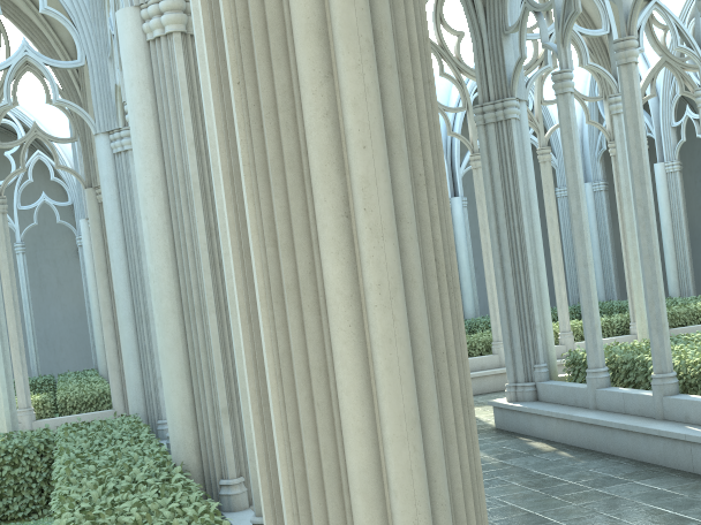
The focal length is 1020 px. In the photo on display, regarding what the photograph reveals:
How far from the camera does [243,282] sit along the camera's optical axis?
373 cm

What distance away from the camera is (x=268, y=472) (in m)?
3.71

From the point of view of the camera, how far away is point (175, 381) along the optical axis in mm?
6948

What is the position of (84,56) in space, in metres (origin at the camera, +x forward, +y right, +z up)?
(11.47, -2.97, 2.29)

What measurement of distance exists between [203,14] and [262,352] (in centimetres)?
125

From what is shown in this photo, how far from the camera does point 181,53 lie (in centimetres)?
688

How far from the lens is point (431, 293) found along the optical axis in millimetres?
3396

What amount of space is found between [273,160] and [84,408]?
45.2 ft

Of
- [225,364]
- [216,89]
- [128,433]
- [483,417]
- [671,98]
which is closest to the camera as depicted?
[216,89]

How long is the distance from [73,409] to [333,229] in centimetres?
1386

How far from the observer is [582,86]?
94.8 feet

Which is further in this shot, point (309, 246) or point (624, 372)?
point (624, 372)

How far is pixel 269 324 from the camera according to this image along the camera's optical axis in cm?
334

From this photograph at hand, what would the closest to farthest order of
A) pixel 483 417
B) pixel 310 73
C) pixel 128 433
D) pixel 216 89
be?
pixel 310 73 < pixel 216 89 < pixel 128 433 < pixel 483 417

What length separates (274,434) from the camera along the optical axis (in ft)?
11.0

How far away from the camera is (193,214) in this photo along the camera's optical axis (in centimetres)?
686

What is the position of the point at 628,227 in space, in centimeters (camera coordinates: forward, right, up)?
(1331, 358, 45)

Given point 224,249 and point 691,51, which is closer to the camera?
point 224,249

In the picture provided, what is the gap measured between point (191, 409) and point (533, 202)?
700 centimetres

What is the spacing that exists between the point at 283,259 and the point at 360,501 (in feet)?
2.66

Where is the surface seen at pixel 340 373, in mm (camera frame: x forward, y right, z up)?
(3223, -31, -353)

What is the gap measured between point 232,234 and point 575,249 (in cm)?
804

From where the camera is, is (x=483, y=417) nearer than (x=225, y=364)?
No
